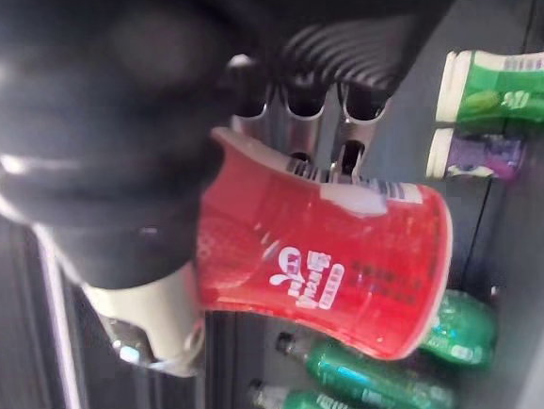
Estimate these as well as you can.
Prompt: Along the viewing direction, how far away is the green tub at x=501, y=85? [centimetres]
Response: 25.1 cm.

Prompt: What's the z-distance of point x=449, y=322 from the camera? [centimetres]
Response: It's 27.3 cm away.

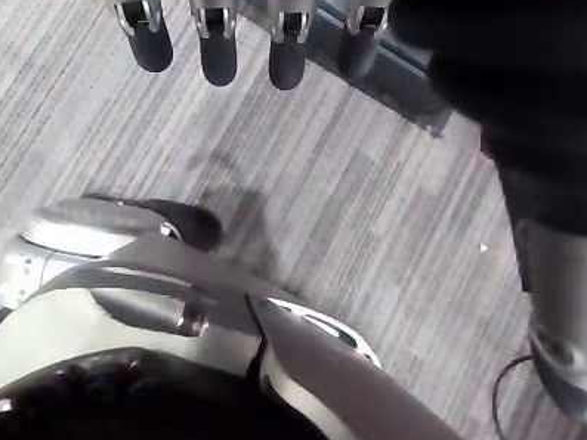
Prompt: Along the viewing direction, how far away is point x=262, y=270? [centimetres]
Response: 59.8 cm.

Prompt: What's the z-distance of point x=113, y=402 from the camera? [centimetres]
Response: It's 13.4 cm away.

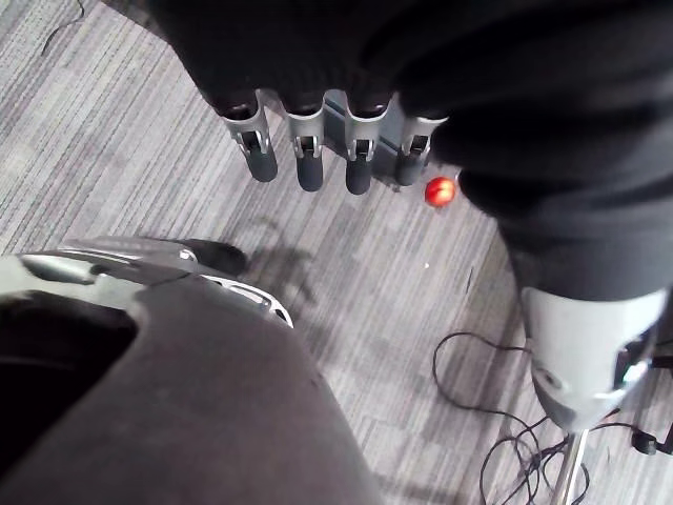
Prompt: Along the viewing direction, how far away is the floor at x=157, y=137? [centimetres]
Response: 52.8 cm.

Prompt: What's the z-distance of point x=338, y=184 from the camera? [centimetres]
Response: It's 62.8 cm away.

